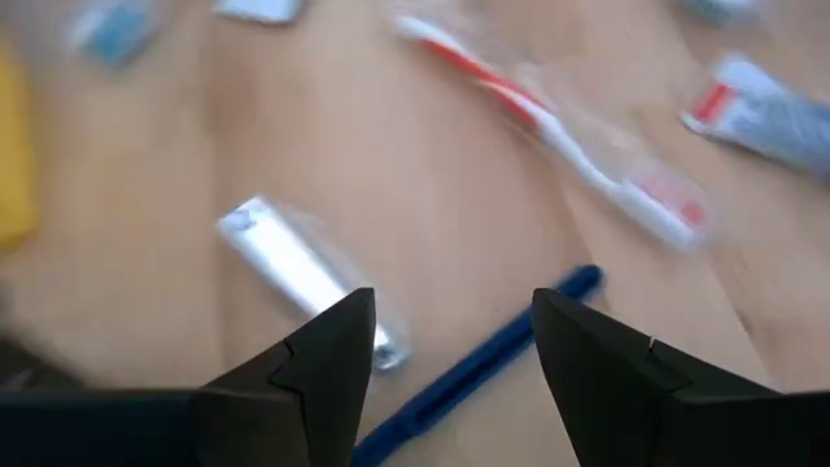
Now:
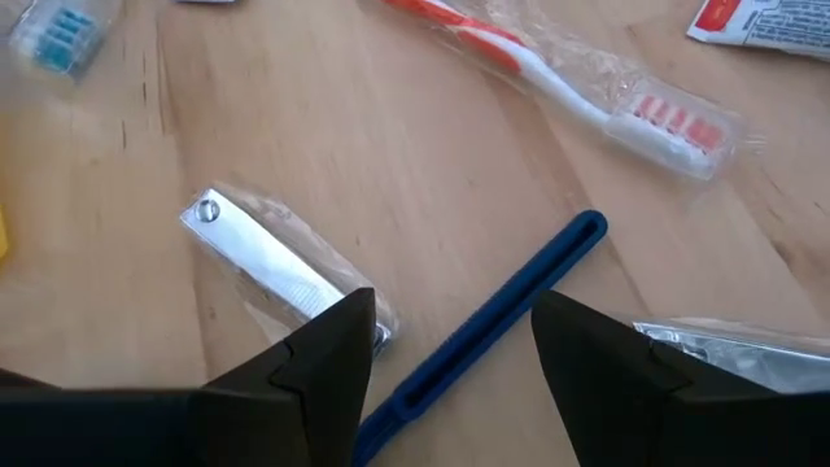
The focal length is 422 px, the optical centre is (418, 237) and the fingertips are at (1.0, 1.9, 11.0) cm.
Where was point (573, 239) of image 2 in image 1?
[576, 289]
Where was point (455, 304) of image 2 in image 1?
[466, 332]
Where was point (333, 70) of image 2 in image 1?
[370, 102]
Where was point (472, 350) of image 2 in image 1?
[482, 373]
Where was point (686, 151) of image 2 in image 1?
[677, 225]
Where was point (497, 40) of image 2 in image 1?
[523, 102]
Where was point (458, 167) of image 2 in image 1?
[476, 210]
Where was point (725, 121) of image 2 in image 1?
[709, 204]
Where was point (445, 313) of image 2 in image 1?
[457, 339]
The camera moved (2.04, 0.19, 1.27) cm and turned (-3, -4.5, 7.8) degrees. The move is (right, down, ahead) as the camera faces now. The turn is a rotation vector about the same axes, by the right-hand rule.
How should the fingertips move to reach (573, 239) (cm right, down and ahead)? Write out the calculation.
In image 1: (576, 289)
Lens distortion: small
Corrected for the turn = (576, 289) rotated by (3, 4.5, -7.8) degrees = (619, 243)
Disparity in x = 619 - 573 = 46 px
Pixels from centre = 619 - 418 = 201 px
Depth = (focal length × move right - pixels from centre × move ahead) / disparity = (422 × 2.04 - 201 × 1.27) / 46 = (860.88 - 255.27) / 46 = 605.61 / 46 = 13.2 cm
Right of the camera = (x - centre x) × depth / focal length = (573 - 418) × 13.2 / 422 = 4.8 cm
Down from the camera = (y - centre y) × depth / focal length = (239 - 237) × 13.2 / 422 = 0.1 cm
From the fingertips = (right, down, depth) - fingertips = (4.8, 0.1, 13.2) - (1.0, 1.9, 11.0) = (3.8, -1.8, 2.2) cm
If I closed now, would that point be between the fingertips? no
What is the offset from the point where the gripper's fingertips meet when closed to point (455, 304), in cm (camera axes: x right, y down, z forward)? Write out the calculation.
In image 1: (466, 332)
Lens distortion: small
Corrected for the turn = (466, 332) rotated by (3, 4.5, -7.8) degrees = (510, 301)
Disparity in x = 510 - 455 = 55 px
Pixels from centre = 510 - 418 = 92 px
Depth = (focal length × move right - pixels from centre × move ahead) / disparity = (422 × 2.04 - 92 × 1.27) / 55 = (860.88 - 116.84) / 55 = 744.04 / 55 = 13.5 cm
Right of the camera = (x - centre x) × depth / focal length = (455 - 418) × 13.5 / 422 = 1.2 cm
Down from the camera = (y - centre y) × depth / focal length = (304 - 237) × 13.5 / 422 = 2.1 cm
From the fingertips = (right, down, depth) - fingertips = (1.2, 2.1, 13.5) - (1.0, 1.9, 11.0) = (0.2, 0.2, 2.5) cm
If I closed now, would that point be between the fingertips? no
